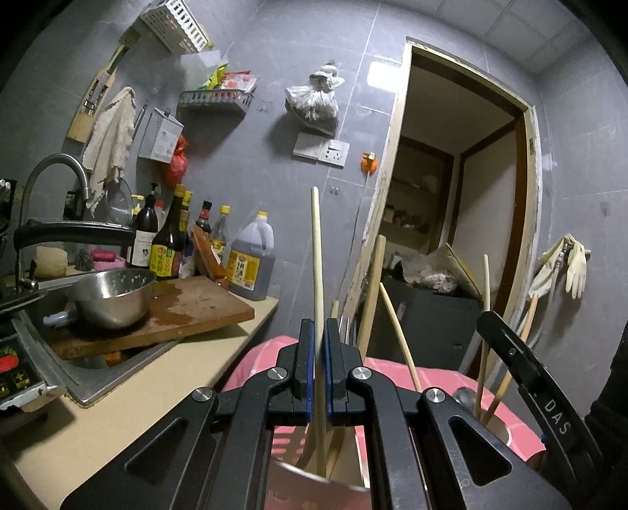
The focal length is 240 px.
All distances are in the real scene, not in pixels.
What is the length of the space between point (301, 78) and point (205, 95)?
35.7 centimetres

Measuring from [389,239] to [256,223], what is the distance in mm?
1607

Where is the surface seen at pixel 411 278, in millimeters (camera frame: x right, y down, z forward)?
(560, 79, 1332)

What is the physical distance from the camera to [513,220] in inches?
33.11

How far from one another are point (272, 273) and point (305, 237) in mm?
159

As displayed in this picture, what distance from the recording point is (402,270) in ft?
4.72

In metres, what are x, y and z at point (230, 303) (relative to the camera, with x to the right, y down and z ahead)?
(-0.164, 0.074, 0.442)

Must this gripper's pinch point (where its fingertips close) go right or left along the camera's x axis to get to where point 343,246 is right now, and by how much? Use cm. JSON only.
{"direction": "right", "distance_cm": 8.9}

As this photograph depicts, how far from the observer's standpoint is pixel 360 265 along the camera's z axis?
764mm

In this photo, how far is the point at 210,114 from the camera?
0.72 metres

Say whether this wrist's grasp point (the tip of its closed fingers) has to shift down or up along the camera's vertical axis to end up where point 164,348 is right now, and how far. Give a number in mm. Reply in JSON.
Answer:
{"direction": "down", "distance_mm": 90}

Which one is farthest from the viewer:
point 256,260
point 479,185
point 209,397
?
point 479,185

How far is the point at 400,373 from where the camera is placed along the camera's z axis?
411mm

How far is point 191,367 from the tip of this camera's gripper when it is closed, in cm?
26.1

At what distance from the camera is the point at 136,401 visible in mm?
178

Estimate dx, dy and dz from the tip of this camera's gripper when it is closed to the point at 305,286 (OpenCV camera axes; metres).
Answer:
(-0.030, 0.036, 0.638)

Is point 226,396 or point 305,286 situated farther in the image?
point 305,286

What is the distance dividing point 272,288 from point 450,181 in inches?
76.48

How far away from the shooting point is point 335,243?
2.477ft

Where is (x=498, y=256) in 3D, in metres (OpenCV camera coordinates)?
(1.068, -0.047, 1.112)

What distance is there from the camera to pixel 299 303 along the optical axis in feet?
2.54

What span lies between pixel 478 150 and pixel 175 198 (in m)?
2.05

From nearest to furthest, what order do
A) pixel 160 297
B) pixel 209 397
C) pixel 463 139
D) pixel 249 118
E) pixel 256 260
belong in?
pixel 209 397, pixel 160 297, pixel 256 260, pixel 249 118, pixel 463 139

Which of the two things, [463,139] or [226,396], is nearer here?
[226,396]

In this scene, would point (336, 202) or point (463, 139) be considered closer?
point (336, 202)

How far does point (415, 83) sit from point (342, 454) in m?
1.85

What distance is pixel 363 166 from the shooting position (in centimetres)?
72.3
